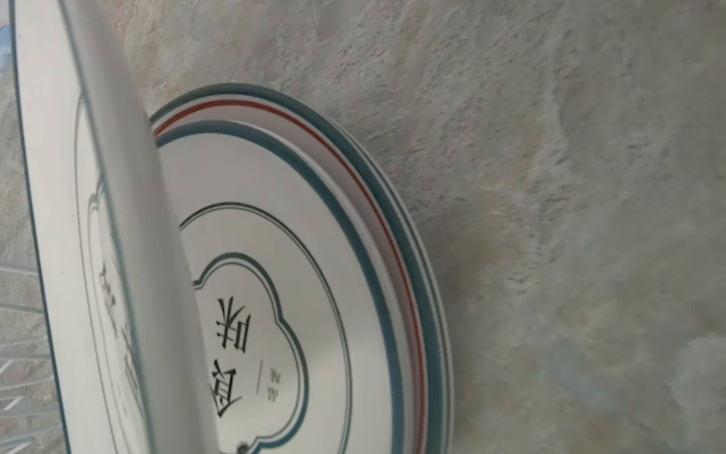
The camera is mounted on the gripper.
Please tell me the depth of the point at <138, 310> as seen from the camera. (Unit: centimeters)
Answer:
about 6.2cm
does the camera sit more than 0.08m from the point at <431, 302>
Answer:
yes
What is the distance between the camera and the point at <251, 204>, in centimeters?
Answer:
about 20.1cm
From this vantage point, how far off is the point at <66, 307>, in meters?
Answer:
about 0.167m
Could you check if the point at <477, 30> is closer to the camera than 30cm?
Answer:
yes
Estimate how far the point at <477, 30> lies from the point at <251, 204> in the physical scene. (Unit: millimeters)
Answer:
about 96mm
